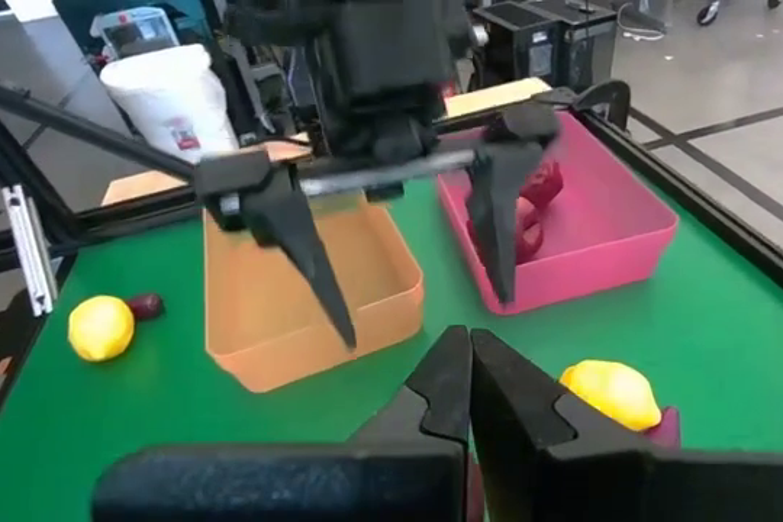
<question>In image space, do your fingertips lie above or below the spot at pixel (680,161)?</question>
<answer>Below</answer>
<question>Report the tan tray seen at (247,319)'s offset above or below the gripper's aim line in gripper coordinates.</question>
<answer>Down: 0.166 m</answer>
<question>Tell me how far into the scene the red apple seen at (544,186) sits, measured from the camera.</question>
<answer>Roughly 0.506 m</answer>
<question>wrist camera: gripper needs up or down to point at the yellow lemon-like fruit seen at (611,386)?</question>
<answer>Down</answer>
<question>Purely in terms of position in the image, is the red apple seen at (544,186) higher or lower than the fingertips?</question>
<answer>Higher</answer>
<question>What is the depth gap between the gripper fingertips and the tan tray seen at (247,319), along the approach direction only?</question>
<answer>Roughly 0.333 m</answer>
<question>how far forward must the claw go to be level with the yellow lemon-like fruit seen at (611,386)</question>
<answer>Roughly 0.181 m</answer>
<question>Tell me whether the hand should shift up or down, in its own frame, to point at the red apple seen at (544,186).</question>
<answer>Down</answer>
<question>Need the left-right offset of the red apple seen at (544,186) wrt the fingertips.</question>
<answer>Right: 0.113 m</answer>
